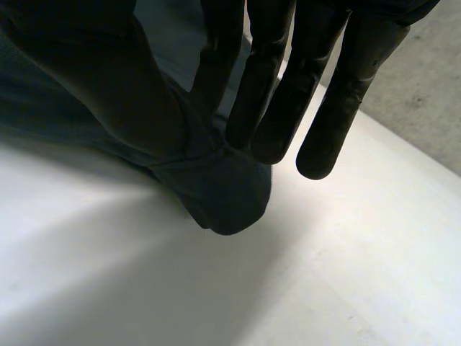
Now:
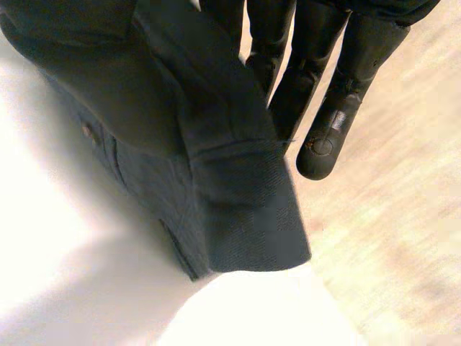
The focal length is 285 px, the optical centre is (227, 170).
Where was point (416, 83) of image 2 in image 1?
out of view
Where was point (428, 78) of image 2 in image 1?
out of view
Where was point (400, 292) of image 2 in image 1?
out of view
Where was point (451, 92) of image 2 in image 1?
out of view
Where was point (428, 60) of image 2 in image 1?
out of view
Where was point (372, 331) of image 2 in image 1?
out of view
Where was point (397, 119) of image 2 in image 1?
out of view
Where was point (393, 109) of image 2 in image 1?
out of view
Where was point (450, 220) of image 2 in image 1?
out of view
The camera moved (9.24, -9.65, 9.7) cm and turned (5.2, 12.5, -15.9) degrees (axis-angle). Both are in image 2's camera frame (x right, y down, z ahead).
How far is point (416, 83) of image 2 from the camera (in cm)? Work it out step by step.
Same point in image 1: out of view, so can't triangulate
Depth by eye ≈ 47.5 cm
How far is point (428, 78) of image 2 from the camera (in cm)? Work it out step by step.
Same point in image 1: out of view, so can't triangulate
Depth by eye ≈ 46.7 cm
